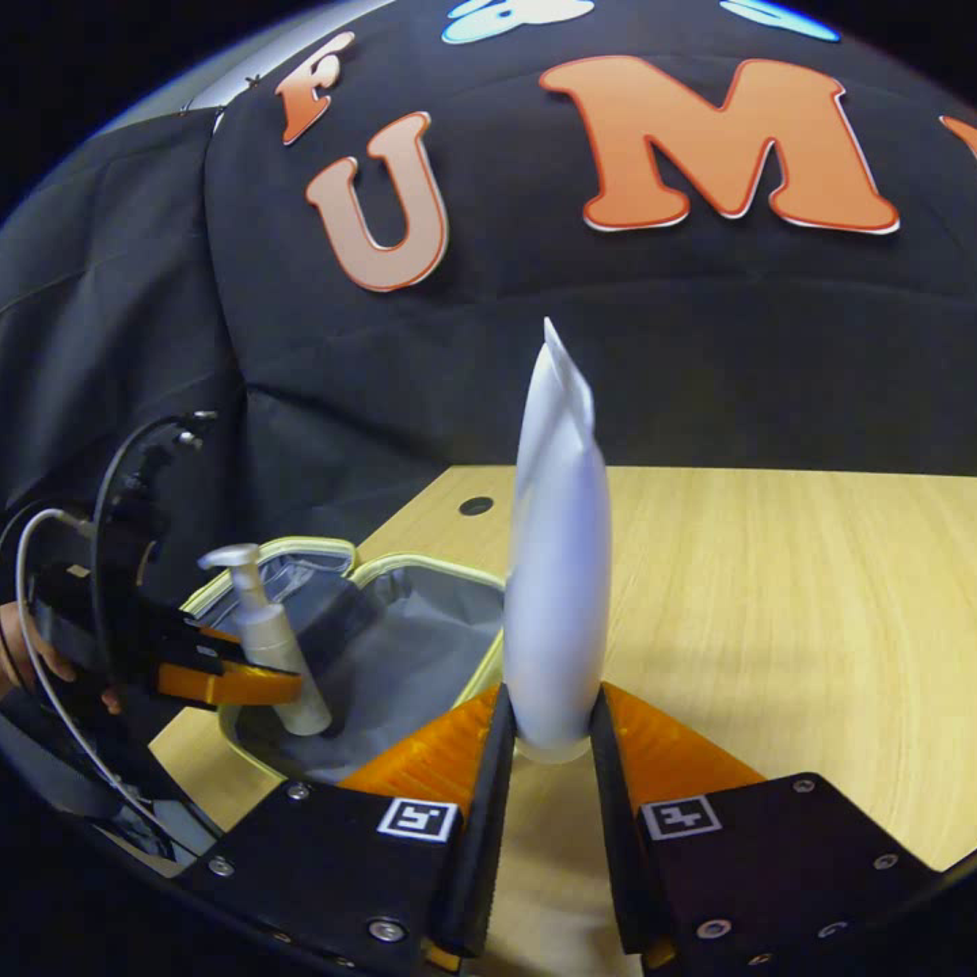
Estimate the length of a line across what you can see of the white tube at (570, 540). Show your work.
Physical size ≈ 2.5 cm
Edge pixels: (511, 536), (611, 543)
Size in the image = √((611 − 511)² + (543 − 536)²) = 100 px
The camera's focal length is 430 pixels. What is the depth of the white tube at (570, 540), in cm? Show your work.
Distance from the camera = focal length × physical size ÷ size in the image = 430 × 2.5 ÷ 100 = 10.8 cm
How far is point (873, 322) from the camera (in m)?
0.344
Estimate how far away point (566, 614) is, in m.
0.104
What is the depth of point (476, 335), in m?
0.543
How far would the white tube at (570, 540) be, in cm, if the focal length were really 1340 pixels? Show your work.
Distance from the camera = focal length × physical size ÷ size in the image = 1340 × 2.5 ÷ 100 = 33.5 cm
